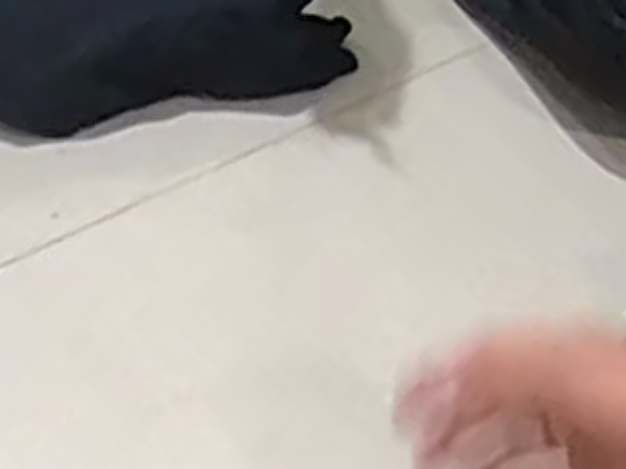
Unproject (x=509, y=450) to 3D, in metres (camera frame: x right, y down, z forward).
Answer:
(0.085, 0.093, 0.548)

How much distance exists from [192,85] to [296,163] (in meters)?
0.092

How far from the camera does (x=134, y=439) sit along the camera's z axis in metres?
0.718

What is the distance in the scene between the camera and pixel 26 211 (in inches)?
31.97

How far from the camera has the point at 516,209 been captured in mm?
854

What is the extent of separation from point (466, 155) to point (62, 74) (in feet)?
0.941

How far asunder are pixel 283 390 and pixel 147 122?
224 mm

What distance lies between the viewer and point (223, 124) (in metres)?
0.866

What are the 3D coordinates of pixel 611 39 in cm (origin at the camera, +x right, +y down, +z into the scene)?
(19.6, -12.9, 82.4)

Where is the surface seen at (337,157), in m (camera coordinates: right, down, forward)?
(0.017, -0.054, 0.866)

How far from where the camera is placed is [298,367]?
767 mm

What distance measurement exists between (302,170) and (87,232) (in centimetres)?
15.5

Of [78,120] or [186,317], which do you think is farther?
[78,120]

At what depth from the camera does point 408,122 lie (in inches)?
34.30

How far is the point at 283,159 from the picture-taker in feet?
2.830

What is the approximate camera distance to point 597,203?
33.20 inches

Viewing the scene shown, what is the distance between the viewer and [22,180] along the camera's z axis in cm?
83.0

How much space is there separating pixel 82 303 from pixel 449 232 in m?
0.253

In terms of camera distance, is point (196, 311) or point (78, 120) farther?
point (78, 120)

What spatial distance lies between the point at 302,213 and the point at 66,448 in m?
0.243
